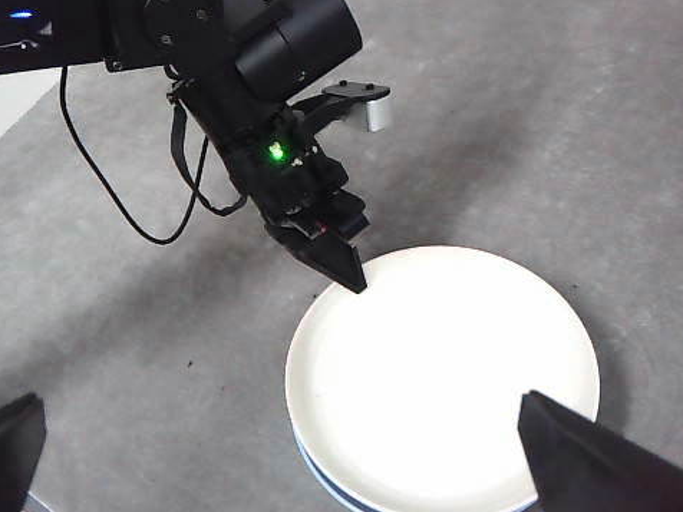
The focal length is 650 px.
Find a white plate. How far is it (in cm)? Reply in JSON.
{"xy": [411, 370], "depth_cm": 47.7}
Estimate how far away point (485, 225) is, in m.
0.542
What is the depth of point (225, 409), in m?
0.515
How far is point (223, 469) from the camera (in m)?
0.486
